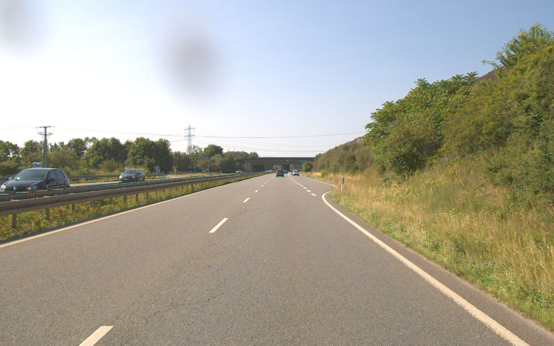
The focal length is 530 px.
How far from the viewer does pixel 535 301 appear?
5.81 meters

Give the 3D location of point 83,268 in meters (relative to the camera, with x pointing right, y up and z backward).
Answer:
(-3.00, -1.41, -8.37)

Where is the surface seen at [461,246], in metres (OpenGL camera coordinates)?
(3.18, -1.20, -9.14)

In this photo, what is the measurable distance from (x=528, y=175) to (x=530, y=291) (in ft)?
28.6

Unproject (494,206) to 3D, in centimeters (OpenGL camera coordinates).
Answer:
(640, -95, -1561)

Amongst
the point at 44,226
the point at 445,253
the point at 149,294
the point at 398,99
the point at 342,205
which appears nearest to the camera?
the point at 149,294

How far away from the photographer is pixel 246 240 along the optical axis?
38.3 feet

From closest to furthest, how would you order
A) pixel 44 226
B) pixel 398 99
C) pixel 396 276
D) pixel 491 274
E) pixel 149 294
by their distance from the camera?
pixel 149 294
pixel 491 274
pixel 396 276
pixel 44 226
pixel 398 99

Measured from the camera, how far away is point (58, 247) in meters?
10.4

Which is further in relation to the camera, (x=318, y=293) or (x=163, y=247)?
(x=163, y=247)

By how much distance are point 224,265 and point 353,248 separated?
3.06 meters

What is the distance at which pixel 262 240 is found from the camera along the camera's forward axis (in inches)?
463

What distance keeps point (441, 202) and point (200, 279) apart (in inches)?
497

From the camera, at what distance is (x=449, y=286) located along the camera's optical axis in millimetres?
7113

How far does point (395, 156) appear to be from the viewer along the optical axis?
32.7 meters

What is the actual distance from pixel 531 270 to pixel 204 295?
4.06m

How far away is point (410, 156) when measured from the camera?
31382mm

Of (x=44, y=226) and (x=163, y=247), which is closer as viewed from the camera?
(x=163, y=247)

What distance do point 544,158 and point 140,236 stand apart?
9.94 m

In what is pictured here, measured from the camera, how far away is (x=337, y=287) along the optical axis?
6.97 m

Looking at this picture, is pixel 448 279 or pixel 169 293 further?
pixel 448 279

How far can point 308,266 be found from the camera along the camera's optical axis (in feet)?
28.3

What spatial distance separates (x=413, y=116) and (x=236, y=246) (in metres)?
29.7
